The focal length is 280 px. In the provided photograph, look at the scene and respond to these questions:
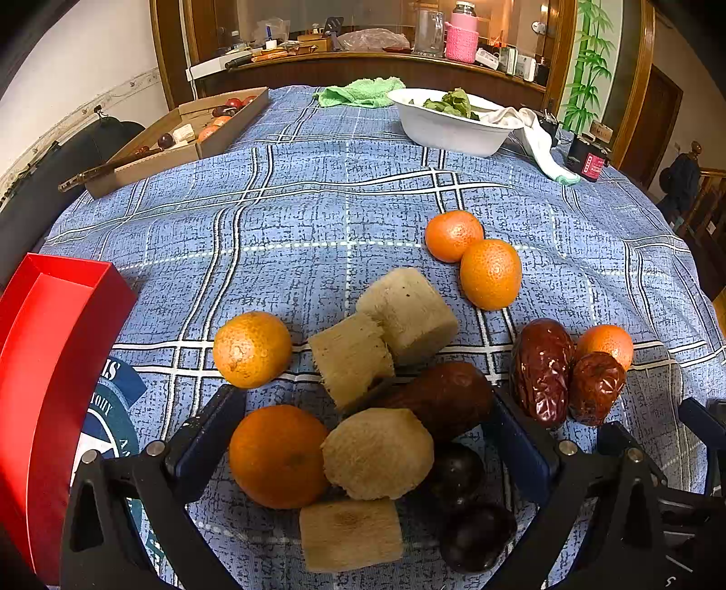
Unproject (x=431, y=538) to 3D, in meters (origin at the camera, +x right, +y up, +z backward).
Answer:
(0.026, -0.088, -0.076)

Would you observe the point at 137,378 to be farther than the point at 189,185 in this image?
No

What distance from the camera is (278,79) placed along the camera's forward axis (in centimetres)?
60.7

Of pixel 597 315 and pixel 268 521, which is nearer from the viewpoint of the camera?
pixel 268 521

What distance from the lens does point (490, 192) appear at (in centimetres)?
18.2

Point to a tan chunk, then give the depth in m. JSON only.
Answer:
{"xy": [378, 453], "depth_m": 0.070}

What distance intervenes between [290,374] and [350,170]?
17.4 cm

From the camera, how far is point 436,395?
0.287ft

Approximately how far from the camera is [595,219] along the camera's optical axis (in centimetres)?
20.2

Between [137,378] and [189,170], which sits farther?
[189,170]

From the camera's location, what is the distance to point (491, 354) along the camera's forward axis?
123 mm

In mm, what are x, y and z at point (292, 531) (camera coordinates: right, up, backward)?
(-26, -85, -77)

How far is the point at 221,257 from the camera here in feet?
0.530

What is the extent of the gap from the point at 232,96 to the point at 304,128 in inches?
10.03

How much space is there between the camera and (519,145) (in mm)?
288

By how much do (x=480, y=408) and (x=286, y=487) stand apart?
0.227 ft

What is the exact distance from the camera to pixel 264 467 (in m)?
0.070

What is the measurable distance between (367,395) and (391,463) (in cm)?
2.8

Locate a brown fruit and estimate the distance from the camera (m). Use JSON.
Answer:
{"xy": [443, 400], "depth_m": 0.086}
